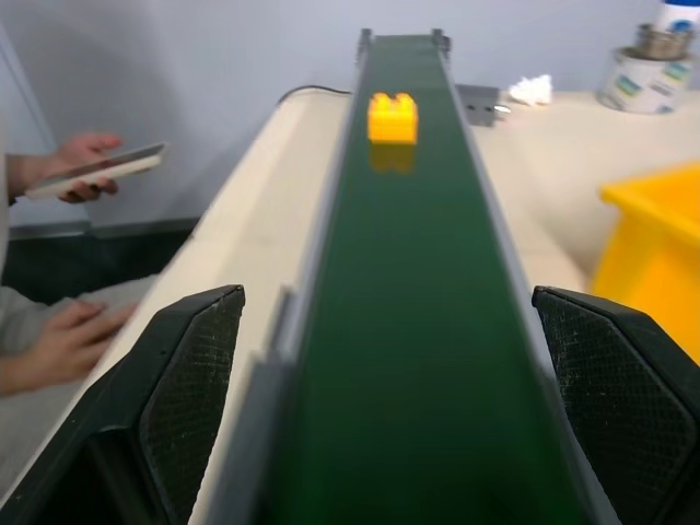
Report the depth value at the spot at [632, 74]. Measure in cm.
49.8 centimetres
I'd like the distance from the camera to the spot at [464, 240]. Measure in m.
0.188 metres
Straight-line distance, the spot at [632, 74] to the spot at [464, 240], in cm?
46.9 centimetres
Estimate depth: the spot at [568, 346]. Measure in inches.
3.5 inches
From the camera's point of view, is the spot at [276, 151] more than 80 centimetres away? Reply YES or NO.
NO
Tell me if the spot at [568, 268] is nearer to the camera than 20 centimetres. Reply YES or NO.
NO
